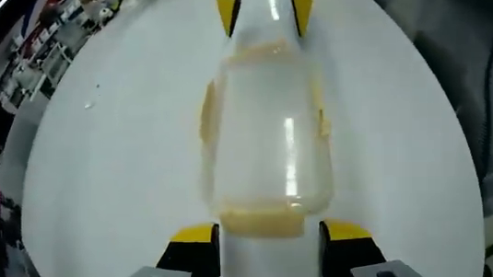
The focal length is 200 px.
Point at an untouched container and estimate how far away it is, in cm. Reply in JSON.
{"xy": [265, 125], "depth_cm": 18.6}
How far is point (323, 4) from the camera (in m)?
0.28
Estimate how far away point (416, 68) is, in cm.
19.2
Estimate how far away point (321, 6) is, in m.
0.28
